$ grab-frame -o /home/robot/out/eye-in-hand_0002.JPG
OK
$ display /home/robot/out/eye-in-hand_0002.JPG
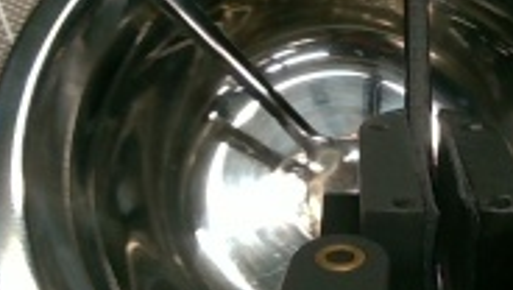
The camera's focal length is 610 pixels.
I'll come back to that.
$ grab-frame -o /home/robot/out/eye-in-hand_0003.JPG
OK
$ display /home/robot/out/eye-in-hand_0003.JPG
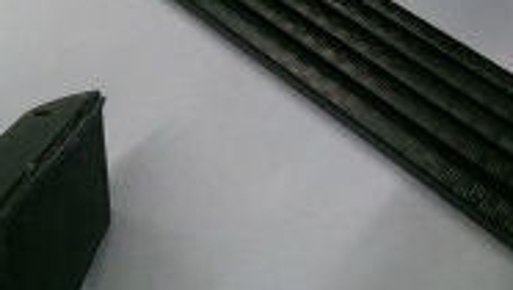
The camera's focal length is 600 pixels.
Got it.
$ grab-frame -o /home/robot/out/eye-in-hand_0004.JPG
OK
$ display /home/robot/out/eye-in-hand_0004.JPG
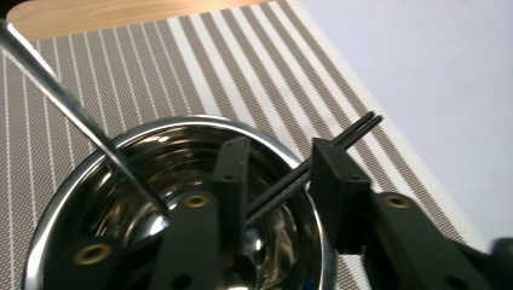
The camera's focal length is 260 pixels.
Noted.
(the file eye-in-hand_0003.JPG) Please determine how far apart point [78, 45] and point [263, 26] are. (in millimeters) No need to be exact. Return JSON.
{"answer_mm": 38}
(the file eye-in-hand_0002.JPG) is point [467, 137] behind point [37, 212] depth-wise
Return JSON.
{"answer": false}
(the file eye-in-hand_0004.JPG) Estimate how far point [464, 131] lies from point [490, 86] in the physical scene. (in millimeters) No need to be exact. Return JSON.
{"answer_mm": 79}
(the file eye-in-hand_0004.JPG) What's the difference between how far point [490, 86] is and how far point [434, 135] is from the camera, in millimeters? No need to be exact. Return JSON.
{"answer_mm": 39}
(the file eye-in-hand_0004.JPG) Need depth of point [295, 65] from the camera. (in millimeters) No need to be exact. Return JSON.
{"answer_mm": 254}
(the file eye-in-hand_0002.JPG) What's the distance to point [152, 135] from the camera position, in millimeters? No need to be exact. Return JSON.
{"answer_mm": 152}
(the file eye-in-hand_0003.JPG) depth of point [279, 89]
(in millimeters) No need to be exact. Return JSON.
{"answer_mm": 118}
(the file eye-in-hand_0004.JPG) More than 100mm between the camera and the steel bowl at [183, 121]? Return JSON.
{"answer": true}
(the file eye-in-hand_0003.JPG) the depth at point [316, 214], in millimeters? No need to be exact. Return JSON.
{"answer_mm": 108}
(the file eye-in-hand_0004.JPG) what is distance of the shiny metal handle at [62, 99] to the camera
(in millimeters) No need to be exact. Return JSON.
{"answer_mm": 125}
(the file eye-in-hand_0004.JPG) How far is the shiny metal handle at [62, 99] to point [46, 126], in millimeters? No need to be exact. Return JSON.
{"answer_mm": 98}
